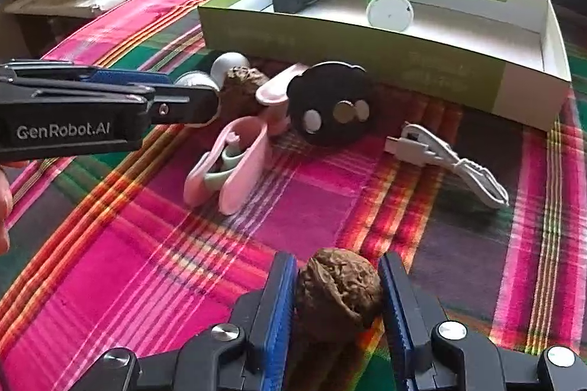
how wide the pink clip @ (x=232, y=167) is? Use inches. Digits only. 1.0
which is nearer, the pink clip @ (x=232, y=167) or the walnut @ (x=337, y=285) walnut
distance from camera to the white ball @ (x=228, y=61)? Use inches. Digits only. 7.7
